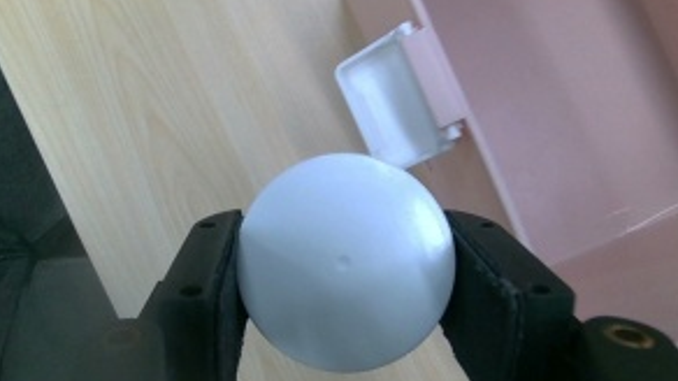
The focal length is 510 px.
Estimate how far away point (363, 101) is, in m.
0.189
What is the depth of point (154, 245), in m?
0.300
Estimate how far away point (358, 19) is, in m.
0.278
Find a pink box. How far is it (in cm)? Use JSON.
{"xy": [616, 40], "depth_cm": 27.4}
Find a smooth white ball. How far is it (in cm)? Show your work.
Position in the image: (347, 245)
Endpoints: (345, 154), (345, 370)
Apparent size = 370 - 154 = 216 px
True size ≈ 4.0 cm
Depth = focal length × true size / apparent size = 510 × 4.0 / 216 = 9.4 cm
